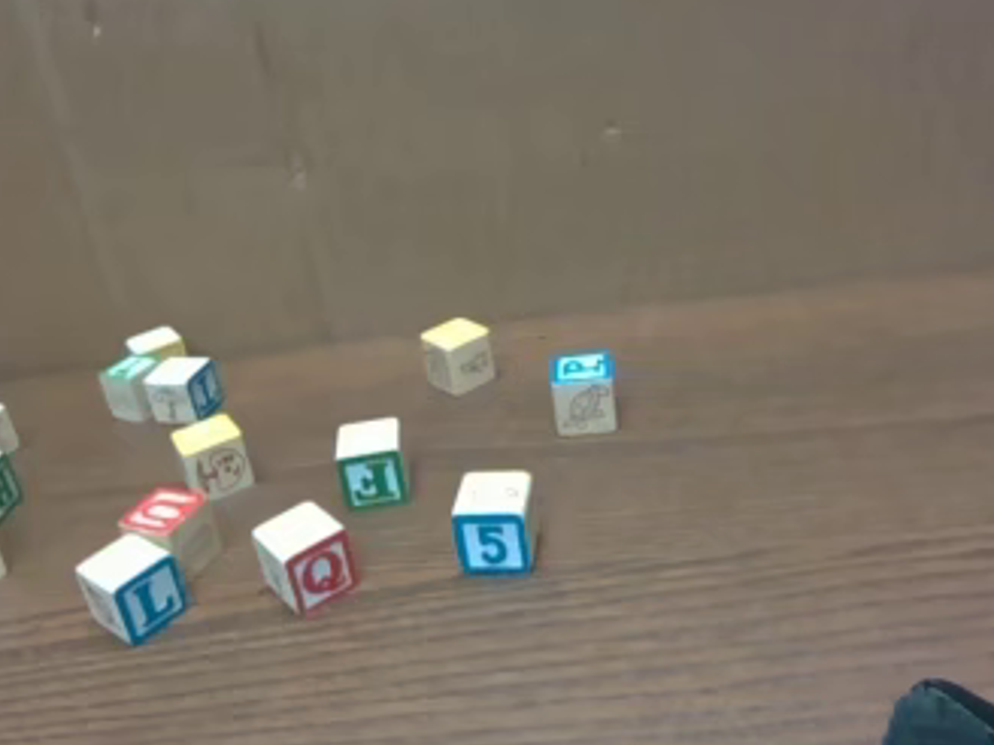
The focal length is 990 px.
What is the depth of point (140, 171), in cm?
62.1
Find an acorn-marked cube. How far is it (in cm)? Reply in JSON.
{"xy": [301, 543], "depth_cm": 39.9}
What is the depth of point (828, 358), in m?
0.513
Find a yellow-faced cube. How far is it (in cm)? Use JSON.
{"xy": [207, 443], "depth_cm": 48.8}
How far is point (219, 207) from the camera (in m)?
0.626
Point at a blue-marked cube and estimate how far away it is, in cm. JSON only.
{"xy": [498, 492], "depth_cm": 40.4}
